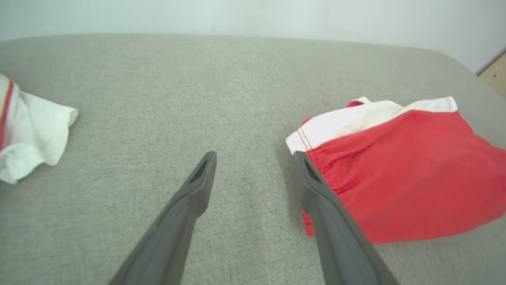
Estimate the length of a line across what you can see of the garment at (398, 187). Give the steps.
True size ≈ 13.1 cm
Edges: (392, 101), (403, 240)
Size in pixels = √((403 − 392)² + (240 − 101)²) = 139 px
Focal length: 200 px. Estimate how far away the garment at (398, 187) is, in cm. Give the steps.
Distance from the camera = focal length × true size ÷ size in pixels = 200 × 13.1 ÷ 139 = 18.8 cm
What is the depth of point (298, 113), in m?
0.226
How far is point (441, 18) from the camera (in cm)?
61.7
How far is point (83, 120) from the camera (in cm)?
17.7
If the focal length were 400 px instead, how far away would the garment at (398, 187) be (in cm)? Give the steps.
Distance from the camera = focal length × true size ÷ size in pixels = 400 × 13.1 ÷ 139 = 37.7 cm
